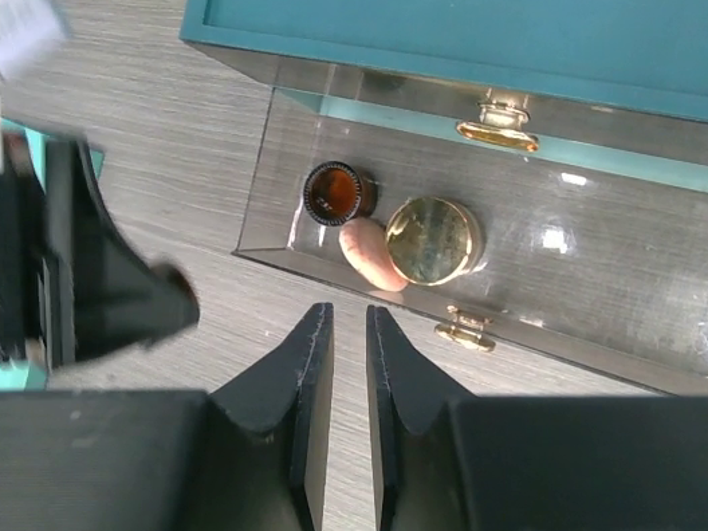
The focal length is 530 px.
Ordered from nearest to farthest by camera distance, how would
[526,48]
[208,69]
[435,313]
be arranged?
[526,48] → [435,313] → [208,69]

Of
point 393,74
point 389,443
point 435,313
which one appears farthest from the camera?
point 435,313

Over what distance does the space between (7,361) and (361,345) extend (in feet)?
0.79

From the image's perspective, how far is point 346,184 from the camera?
1.225 feet

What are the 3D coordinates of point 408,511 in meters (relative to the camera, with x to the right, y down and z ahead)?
(0.006, 0.029, 0.063)

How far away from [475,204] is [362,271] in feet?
0.31

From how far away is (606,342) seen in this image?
338 mm

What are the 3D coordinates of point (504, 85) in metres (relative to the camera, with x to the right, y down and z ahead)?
(0.060, -0.071, 0.205)

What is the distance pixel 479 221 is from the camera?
36.8cm

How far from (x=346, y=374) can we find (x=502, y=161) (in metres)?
0.20

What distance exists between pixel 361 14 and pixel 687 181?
22.8 centimetres

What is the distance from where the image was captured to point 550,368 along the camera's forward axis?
0.35 m

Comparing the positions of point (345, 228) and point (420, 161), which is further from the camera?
point (420, 161)

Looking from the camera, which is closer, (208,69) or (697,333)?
(697,333)

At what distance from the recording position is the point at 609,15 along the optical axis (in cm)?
19.3

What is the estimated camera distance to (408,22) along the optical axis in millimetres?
222

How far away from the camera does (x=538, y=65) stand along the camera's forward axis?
203 millimetres

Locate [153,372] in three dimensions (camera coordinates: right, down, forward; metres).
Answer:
(-0.184, 0.098, 0.483)

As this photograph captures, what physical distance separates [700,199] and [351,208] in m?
0.22

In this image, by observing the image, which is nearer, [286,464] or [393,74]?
[286,464]

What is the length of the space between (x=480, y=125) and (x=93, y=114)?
1.389 feet

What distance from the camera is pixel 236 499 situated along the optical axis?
0.05 m

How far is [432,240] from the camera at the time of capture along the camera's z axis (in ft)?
1.08
